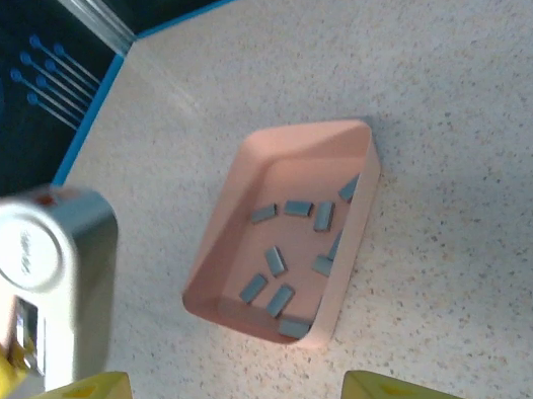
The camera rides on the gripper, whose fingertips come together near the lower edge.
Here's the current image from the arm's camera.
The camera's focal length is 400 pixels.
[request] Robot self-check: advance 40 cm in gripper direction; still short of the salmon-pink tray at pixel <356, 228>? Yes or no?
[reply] No.
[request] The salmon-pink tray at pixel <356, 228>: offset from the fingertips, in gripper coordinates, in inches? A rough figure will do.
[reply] right 4, then down 2, then forward 8
